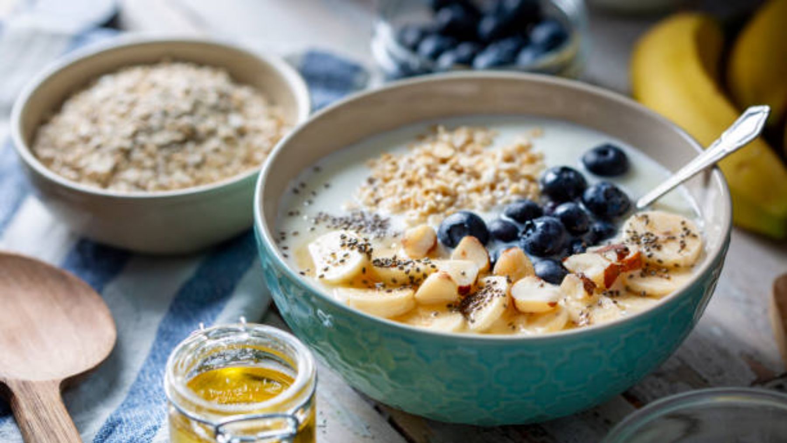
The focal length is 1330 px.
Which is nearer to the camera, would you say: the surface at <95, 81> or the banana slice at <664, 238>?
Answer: banana slice at <664, 238>
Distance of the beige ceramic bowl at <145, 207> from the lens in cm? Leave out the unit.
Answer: 52.2
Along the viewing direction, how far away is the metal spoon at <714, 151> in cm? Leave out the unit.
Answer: 47.7
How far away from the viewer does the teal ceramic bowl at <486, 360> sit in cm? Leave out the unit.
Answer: 41.4
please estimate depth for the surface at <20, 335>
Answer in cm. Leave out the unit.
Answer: 49.0
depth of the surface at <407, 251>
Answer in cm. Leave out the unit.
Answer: 47.3
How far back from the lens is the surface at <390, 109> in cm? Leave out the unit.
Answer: 54.4
